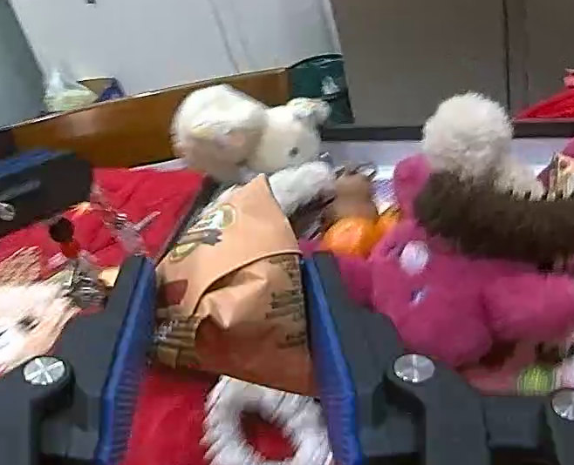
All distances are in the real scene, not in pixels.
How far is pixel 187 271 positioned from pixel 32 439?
0.180 feet

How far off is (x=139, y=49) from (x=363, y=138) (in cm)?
163.2

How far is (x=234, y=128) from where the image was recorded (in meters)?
0.354

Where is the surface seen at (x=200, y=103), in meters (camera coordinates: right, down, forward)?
(-0.060, -0.090, 0.363)

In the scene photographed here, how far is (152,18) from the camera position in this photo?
170.3 cm

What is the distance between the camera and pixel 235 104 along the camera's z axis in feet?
1.191

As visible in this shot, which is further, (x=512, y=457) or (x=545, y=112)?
(x=545, y=112)

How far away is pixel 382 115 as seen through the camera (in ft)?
4.255

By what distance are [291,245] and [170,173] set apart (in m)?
0.386

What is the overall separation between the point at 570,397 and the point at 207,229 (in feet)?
0.274

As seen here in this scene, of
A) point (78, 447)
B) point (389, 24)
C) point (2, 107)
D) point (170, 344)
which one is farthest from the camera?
point (2, 107)

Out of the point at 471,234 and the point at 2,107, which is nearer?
the point at 471,234

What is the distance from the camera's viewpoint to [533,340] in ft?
0.775

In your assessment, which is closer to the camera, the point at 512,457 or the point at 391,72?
the point at 512,457

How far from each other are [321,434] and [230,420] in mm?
51

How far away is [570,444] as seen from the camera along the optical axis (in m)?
0.068

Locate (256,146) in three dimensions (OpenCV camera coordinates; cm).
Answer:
(-2.2, -6.0, 37.5)

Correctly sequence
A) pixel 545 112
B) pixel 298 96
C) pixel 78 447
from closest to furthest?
pixel 78 447 → pixel 545 112 → pixel 298 96

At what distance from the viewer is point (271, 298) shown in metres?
0.113

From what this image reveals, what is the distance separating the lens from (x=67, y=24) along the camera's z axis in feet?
5.897

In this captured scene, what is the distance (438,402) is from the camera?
0.078 metres

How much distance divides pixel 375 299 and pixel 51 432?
22.5 cm

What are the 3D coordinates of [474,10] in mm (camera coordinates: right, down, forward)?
(413, -454, 1029)
